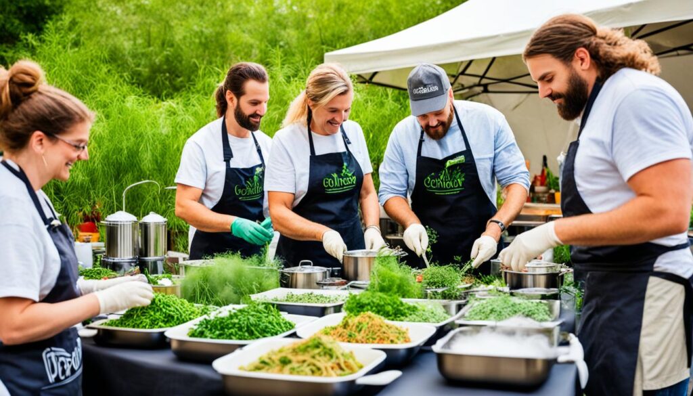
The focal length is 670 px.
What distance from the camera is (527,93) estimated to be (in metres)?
7.71

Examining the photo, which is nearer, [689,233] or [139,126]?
[689,233]

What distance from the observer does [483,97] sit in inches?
334

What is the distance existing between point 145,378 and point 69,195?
514 cm

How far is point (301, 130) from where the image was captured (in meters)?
3.77

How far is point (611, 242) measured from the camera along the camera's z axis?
2057 millimetres

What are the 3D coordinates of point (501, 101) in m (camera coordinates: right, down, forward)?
(1.95, -1.22, 8.43)

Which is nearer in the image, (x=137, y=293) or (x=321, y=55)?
(x=137, y=293)

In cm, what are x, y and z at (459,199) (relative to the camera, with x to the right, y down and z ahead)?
(61, 1, 360)

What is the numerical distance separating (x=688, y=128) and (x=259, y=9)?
1068 centimetres

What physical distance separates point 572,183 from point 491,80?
17.6 ft

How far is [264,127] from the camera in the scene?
7.18 meters

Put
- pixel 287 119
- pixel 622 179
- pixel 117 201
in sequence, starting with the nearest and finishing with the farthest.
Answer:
pixel 622 179 < pixel 287 119 < pixel 117 201

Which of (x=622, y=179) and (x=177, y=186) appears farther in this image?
(x=177, y=186)

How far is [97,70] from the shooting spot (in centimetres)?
986

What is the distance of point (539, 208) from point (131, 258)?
436cm

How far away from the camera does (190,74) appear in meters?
11.6

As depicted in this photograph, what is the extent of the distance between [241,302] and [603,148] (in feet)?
4.84

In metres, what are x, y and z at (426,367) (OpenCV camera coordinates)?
(0.24, 0.52, 2.05)

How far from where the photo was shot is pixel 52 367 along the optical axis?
1968 mm

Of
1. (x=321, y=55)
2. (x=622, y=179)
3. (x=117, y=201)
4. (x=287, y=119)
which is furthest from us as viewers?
(x=321, y=55)

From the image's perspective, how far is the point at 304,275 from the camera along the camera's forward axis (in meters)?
2.96

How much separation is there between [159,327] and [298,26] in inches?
402
